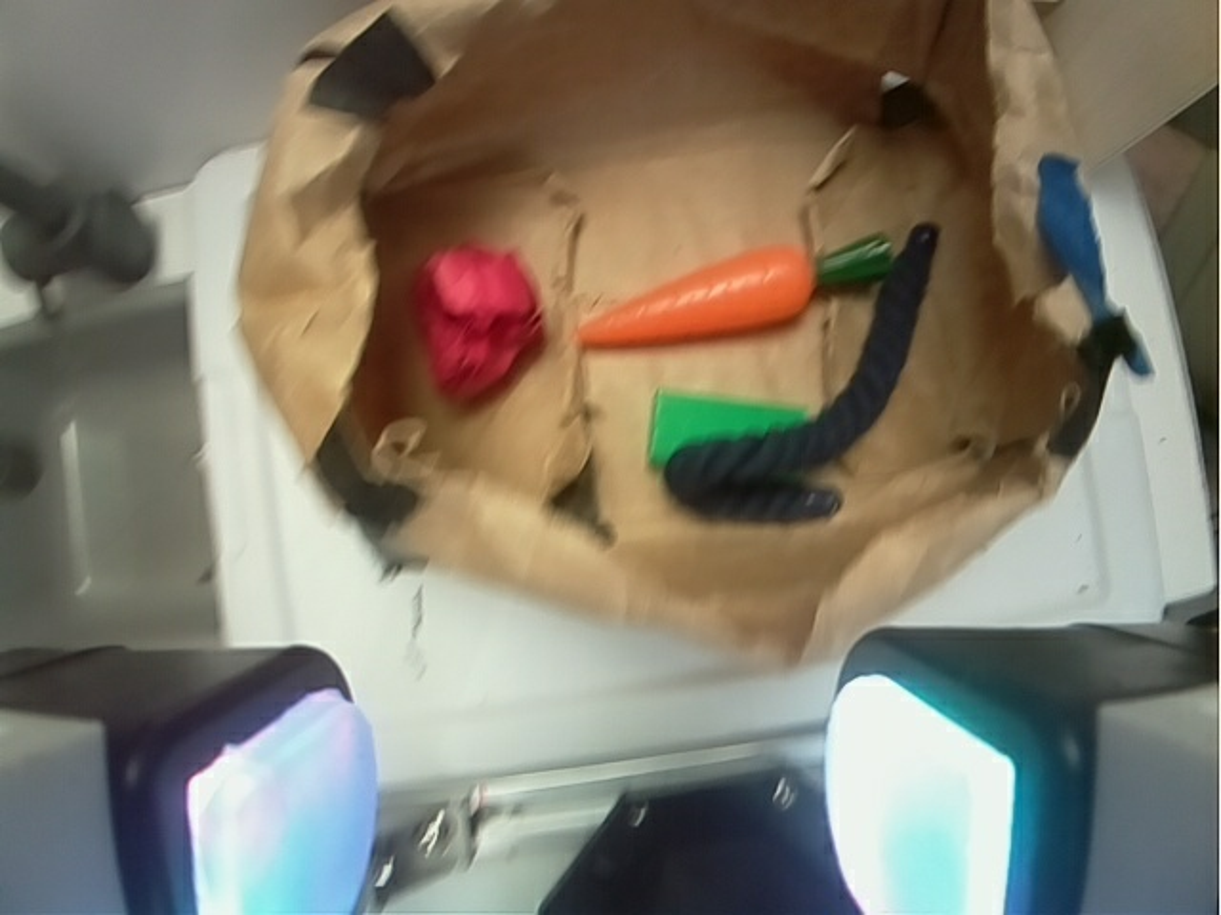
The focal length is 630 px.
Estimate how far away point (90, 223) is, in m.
0.264
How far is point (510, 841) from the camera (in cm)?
26.0
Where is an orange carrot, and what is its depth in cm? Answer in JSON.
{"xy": [752, 290], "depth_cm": 24.9}
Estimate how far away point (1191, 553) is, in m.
0.267
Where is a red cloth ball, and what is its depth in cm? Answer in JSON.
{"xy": [477, 300], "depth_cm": 22.2}
